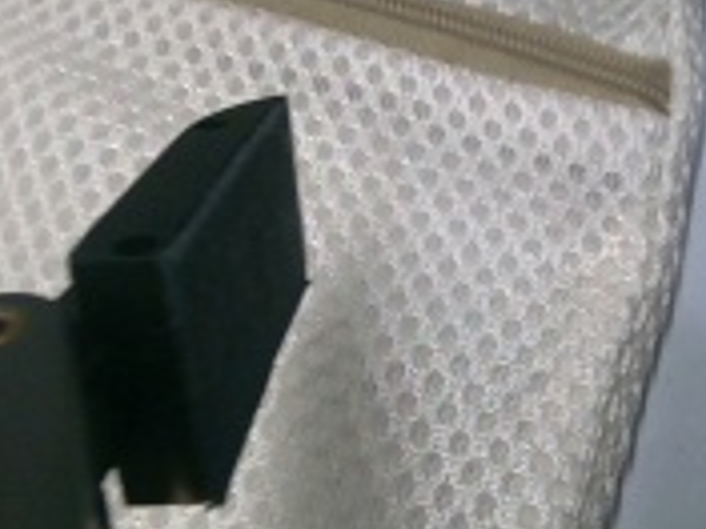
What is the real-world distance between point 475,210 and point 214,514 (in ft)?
0.165

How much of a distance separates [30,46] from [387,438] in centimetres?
8.2

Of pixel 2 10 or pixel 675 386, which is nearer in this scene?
pixel 675 386

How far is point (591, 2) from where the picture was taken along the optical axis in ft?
0.422

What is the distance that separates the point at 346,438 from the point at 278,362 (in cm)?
1.3

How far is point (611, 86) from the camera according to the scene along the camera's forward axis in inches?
4.73

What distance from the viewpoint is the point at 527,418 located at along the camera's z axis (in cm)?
10.7

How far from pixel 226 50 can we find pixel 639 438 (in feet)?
0.268

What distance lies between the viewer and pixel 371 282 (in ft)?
0.387

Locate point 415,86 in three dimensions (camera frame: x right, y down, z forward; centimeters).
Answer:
(0.9, -2.6, 12.5)

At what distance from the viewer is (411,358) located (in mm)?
113

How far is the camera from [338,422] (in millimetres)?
112

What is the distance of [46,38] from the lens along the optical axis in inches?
5.52

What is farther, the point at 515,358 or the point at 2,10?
the point at 2,10

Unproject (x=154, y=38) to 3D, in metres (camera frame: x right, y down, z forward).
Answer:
(-0.030, -0.035, 0.137)

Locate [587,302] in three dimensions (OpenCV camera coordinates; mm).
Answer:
(31, 5, 112)

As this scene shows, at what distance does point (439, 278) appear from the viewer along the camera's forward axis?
116 mm

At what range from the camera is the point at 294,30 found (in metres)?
0.132

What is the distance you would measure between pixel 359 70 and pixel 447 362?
0.045m
